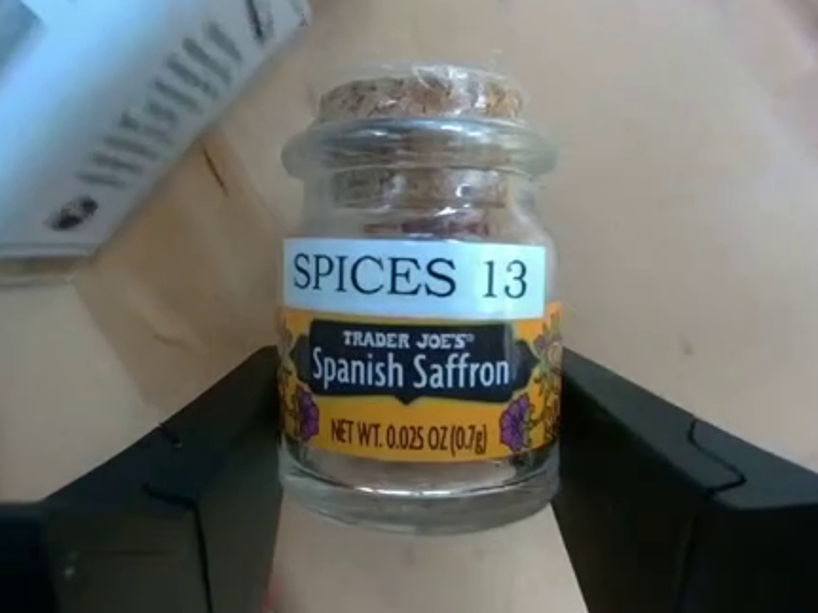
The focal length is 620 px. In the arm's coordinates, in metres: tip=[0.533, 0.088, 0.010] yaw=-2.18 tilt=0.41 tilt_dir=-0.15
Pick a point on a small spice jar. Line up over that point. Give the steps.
Small spice jar: pixel (422, 342)
Spot straight below the gripper: (422, 378)
Error right in the image ~ 0.003 m
Error up in the image ~ 0.009 m
Image right, in the arm's axes = (cos(yaw), sin(yaw)) = (cos(-2.18), sin(-2.18)) = (-0.572, -0.820)
Image up, in the arm's axes = (-sin(yaw), cos(yaw)) = (0.820, -0.572)
Move = error right * image right + error up * image up = 0.003 * (-0.572, -0.820) + 0.009 * (0.820, -0.572) = (0.006, -0.008) m
New position = tip + move = (0.533, 0.088) + (0.006, -0.008) = (0.539, 0.080) m
Length of the move = sqrt(0.006**2 + (-0.008)**2) = 0.010 m
Lined up before the move (within 0.02 m)? 0.010 < 0.02, so yes
